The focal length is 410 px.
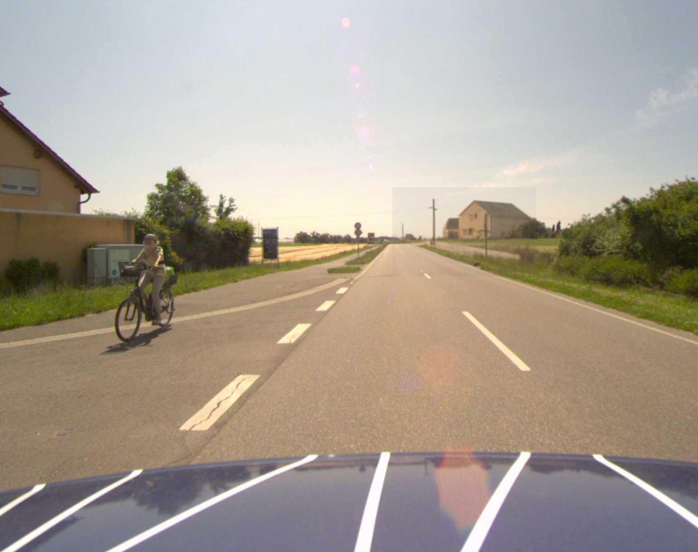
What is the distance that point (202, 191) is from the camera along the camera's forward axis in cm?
2392

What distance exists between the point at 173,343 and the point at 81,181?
18.4 meters

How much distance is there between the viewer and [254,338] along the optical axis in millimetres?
7723

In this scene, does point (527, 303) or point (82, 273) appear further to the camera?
point (82, 273)

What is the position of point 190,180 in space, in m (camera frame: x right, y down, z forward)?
(-8.82, -5.49, 24.07)

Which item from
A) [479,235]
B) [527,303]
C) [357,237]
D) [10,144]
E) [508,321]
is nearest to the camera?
[508,321]

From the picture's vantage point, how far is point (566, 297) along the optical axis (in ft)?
37.4

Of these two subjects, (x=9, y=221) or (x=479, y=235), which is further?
(x=479, y=235)

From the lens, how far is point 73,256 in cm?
1489

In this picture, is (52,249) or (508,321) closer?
(508,321)

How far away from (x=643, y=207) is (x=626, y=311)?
16.5ft

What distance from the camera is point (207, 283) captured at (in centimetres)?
1536

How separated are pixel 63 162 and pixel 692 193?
86.7 ft

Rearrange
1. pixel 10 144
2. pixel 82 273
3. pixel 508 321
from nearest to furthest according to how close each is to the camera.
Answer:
1. pixel 508 321
2. pixel 82 273
3. pixel 10 144

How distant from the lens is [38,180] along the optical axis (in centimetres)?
2072

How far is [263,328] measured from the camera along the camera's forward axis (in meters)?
8.52

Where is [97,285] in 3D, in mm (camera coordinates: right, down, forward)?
(-8277, 258, 14752)

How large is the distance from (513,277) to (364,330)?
1099 cm

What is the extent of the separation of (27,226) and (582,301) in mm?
16266

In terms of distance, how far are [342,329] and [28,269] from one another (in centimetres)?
1061

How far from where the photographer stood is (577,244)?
56.2 ft

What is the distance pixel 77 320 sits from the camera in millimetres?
9970

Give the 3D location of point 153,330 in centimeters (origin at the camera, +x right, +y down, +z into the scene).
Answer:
(-343, 94, 788)
